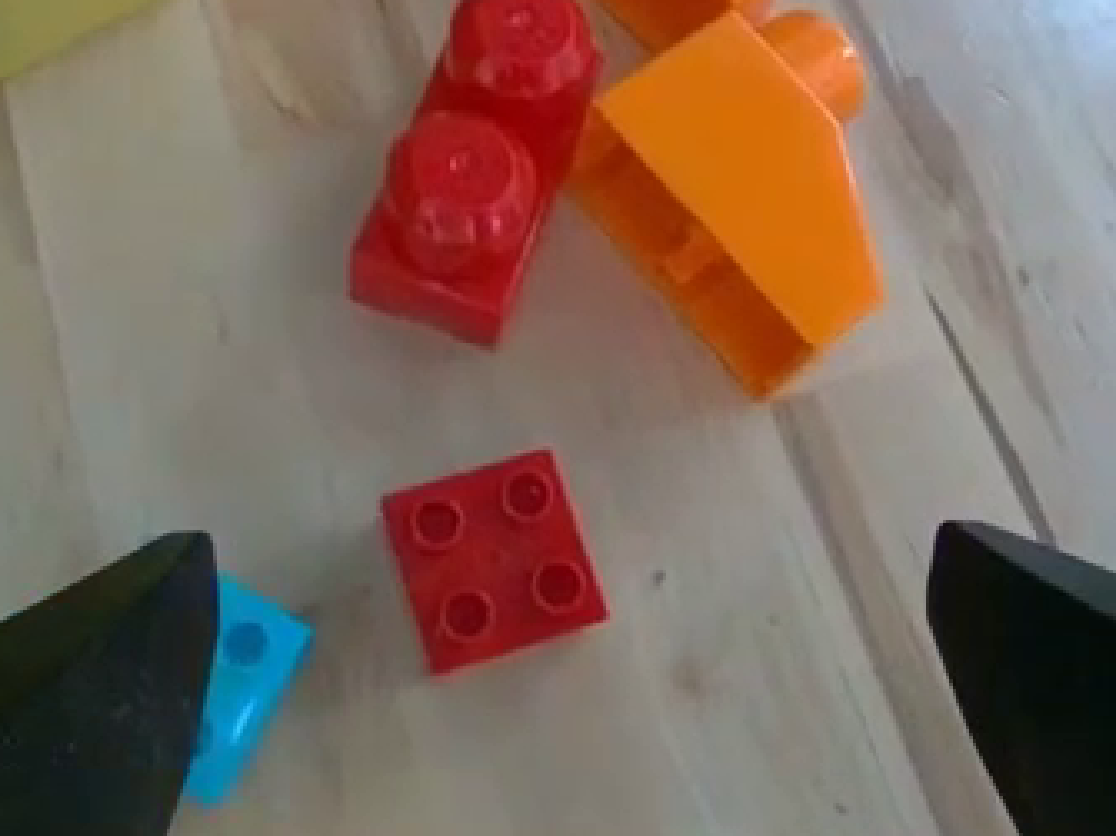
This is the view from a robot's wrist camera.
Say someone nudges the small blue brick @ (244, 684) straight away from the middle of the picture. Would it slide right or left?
Left.
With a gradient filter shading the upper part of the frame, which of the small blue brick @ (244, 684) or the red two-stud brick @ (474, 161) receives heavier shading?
The red two-stud brick.
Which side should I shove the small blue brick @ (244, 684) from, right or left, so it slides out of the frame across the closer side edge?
Right.
